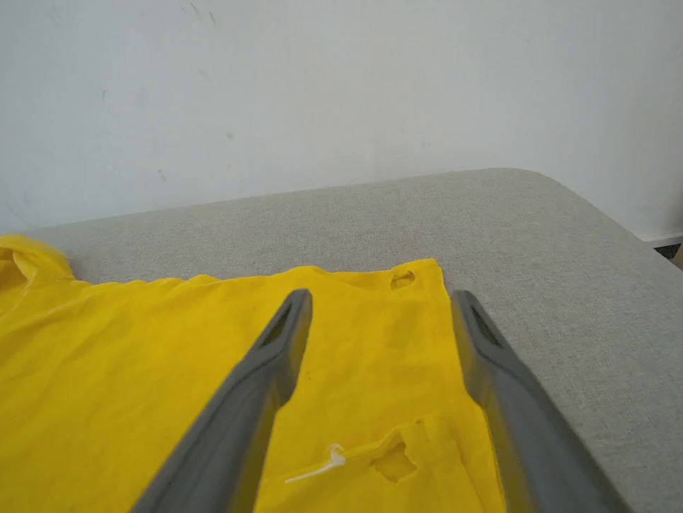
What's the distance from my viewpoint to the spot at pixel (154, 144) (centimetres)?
56.8
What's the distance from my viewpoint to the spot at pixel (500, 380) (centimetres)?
7.3
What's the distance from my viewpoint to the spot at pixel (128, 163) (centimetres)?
58.3
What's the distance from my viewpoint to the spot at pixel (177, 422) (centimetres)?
19.9
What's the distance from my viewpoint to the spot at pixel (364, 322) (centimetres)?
23.0
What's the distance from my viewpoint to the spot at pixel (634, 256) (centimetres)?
27.8
